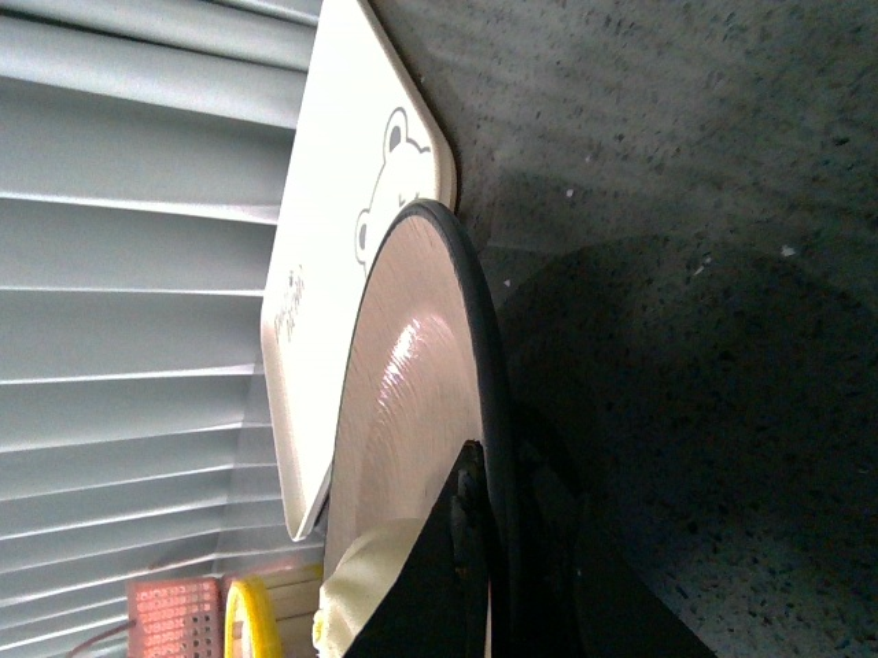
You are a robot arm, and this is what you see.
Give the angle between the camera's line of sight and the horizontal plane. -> 27 deg
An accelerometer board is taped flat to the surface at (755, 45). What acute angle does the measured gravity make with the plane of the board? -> 90 deg
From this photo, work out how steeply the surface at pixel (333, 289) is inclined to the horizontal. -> 1 deg
